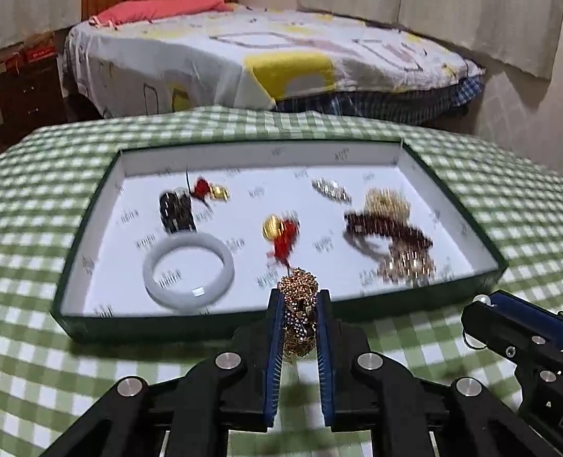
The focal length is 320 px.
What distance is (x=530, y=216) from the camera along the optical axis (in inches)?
12.27

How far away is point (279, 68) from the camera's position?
517 millimetres

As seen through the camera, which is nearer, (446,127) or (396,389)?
(396,389)

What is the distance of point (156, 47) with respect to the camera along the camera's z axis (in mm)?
661

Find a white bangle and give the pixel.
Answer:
[188, 270]

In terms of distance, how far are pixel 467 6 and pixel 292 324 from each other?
5.515 ft

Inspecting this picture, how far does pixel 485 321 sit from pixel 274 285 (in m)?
0.141

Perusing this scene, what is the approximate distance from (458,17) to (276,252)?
1.611 metres

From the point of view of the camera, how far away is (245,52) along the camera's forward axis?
20.83 inches

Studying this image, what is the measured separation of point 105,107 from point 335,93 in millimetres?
1026

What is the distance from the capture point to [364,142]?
0.342 metres

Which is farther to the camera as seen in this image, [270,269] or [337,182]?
[337,182]

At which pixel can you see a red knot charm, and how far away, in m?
[283,232], 0.251 m

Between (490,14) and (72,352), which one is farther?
(490,14)

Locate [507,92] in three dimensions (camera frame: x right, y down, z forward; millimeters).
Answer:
(1125, -680, 1191)

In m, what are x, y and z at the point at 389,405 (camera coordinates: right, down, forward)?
(0.023, 0.040, 0.060)

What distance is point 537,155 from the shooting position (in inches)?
47.40

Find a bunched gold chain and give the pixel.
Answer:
(298, 302)

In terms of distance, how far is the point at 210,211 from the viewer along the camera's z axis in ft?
0.913

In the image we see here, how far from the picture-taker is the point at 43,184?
0.301 m

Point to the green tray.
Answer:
(487, 289)
